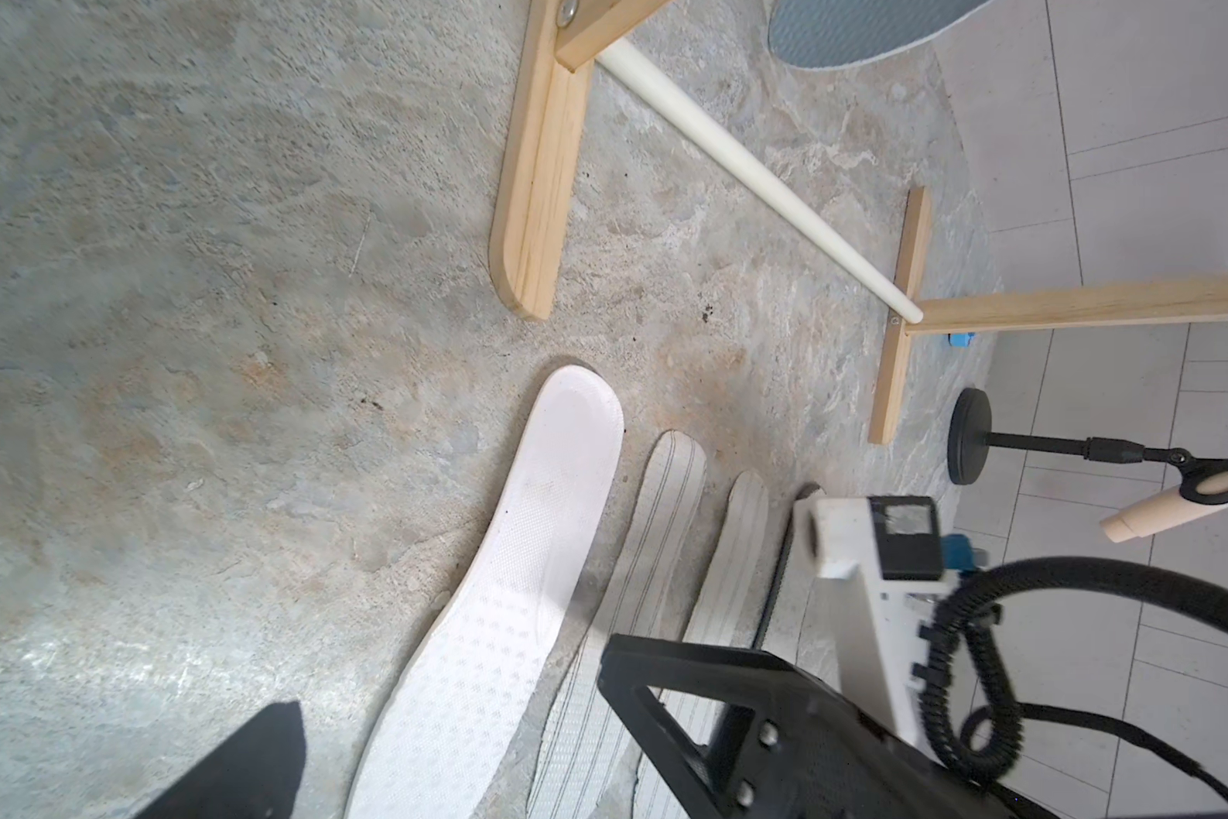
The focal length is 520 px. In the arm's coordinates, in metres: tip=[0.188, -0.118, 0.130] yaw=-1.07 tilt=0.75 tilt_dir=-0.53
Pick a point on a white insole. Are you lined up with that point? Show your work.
White insole: at (459, 700)
Where the gripper would land if it went straight down: (338, 541)
Error right in the picture ≈ 0.047 m
Error up in the picture ≈ -0.076 m
Picture right, in the arm's axes = (cos(yaw), sin(yaw)) = (cos(-1.07), sin(-1.07)) = (0.480, -0.877)
Picture up, in the arm's axes = (-sin(yaw), cos(yaw)) = (0.877, 0.480)
Move = error right × picture right + error up × picture up = 0.047 × (0.480, -0.877) + (-0.076) × (0.877, 0.480) = (-0.044, -0.078) m
New position = tip + move = (0.188, -0.118) + (-0.044, -0.078) = (0.144, -0.196) m
Length of the move = √((-0.044)² + (-0.078)²) = 0.090 m
Lined up (within 0.02 m)? 0.090 ≥ 0.02, so no
